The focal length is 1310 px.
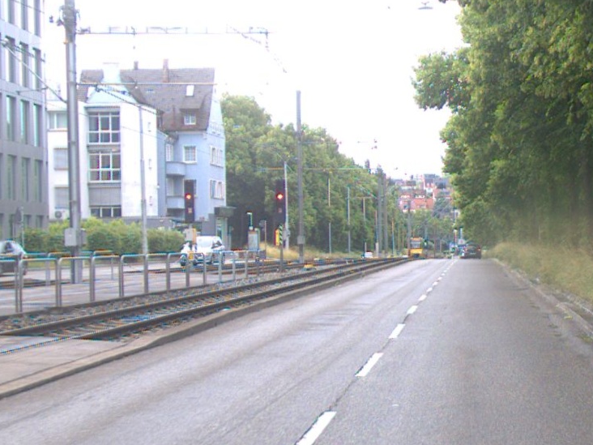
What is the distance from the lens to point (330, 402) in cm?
1211

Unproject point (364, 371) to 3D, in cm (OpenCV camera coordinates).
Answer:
(79, 162, 1498)

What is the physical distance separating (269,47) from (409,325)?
18.8 m

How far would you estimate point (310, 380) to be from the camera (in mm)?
13994

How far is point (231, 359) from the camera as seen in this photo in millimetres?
16987

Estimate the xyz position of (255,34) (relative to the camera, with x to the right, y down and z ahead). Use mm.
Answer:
(-1207, -5454, 40536)

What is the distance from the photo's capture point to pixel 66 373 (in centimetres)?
1463

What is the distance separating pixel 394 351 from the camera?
18.2 meters

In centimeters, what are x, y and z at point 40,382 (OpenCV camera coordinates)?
(-252, 153, 1362)

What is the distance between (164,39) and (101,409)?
29905mm

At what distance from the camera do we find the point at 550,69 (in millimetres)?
26778

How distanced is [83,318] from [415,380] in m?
14.2

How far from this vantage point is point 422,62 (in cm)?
3926

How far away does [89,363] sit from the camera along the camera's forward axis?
15.8 m

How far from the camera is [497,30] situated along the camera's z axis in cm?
2804
